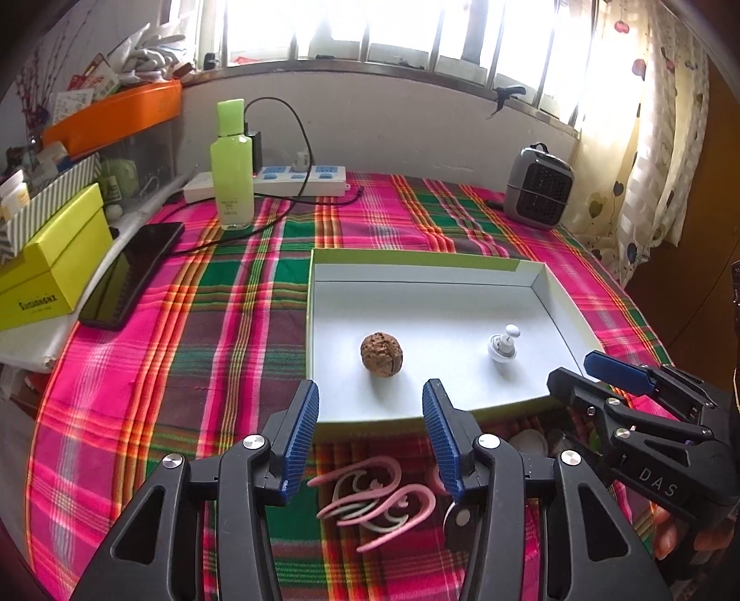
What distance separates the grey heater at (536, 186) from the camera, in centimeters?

Approximately 36.7 centimeters

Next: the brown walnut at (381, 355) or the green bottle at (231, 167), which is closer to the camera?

The brown walnut

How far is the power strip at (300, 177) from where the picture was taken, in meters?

Approximately 0.368 meters

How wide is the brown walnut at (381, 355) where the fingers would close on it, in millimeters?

Approximately 27 millimeters

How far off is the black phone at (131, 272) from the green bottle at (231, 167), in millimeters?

Approximately 153 millimeters

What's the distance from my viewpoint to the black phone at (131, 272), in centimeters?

Approximately 21.6 centimeters

